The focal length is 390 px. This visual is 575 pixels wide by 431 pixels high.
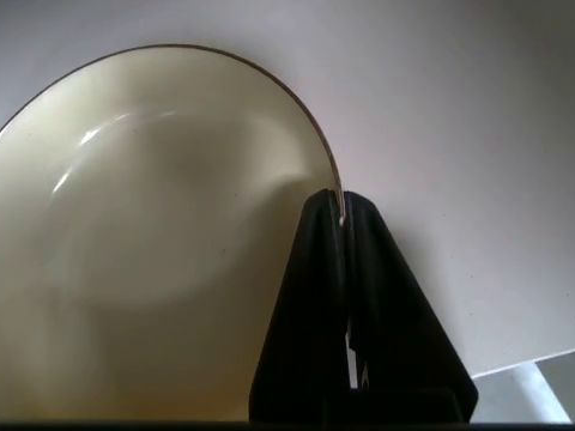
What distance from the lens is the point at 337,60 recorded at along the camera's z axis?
15.0cm

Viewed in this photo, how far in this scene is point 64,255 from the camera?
165mm

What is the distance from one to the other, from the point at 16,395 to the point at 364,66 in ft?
0.568

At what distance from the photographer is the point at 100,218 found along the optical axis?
0.165 metres

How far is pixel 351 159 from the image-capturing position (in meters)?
0.141

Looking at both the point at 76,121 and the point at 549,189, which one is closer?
the point at 549,189

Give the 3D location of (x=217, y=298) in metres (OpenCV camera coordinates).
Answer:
(-0.026, 0.032, 0.151)

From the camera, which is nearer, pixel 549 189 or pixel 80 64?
pixel 549 189

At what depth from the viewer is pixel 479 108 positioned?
0.134m

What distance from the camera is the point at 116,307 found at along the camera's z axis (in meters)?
0.158

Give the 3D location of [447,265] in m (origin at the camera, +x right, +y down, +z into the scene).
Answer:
(0.053, 0.016, 0.126)

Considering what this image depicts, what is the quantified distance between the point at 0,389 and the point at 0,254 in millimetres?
51

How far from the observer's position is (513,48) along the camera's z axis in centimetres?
13.6

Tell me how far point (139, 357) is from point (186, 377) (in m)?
0.021

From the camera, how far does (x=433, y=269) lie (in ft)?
0.417

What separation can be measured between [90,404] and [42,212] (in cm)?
7.9

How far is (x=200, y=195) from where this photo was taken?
0.159m

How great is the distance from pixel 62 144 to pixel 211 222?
7.1cm

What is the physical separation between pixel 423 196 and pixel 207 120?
0.089 m

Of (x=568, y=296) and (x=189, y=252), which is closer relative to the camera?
(x=568, y=296)

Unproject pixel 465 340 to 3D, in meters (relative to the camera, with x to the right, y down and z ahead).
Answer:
(0.056, 0.040, 0.120)
